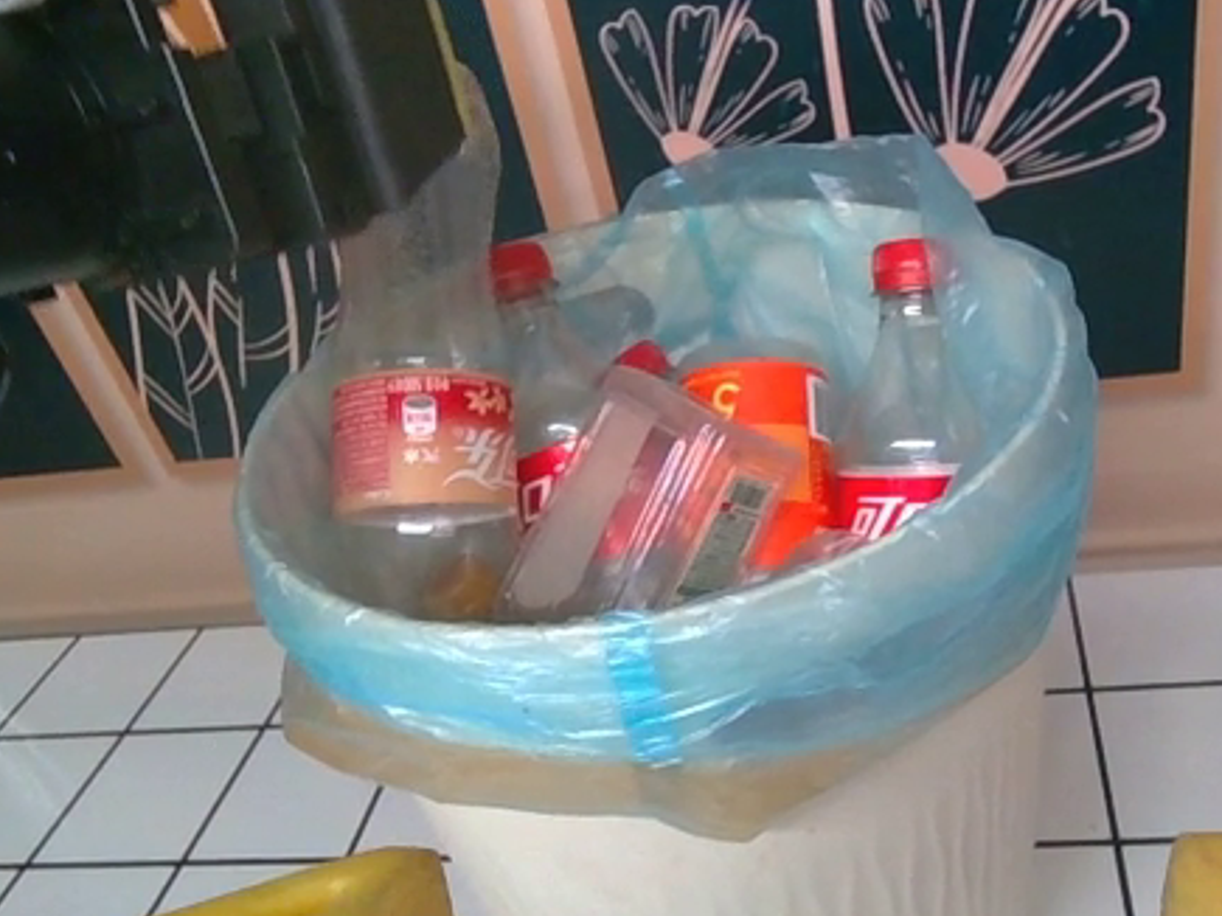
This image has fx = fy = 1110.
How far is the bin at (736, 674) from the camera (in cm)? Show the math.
True size ≈ 20.2 cm
Opposite edges: (344, 767), (1063, 597)
Size in the image = sqrt((1063 - 344)^2 + (767 - 597)^2) = 739 px
Depth = focal length * true size / size in the image = 1110 * 20.2 / 739 = 30.3 cm
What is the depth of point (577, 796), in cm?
27.7
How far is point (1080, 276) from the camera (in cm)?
61.8
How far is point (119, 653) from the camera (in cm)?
77.4
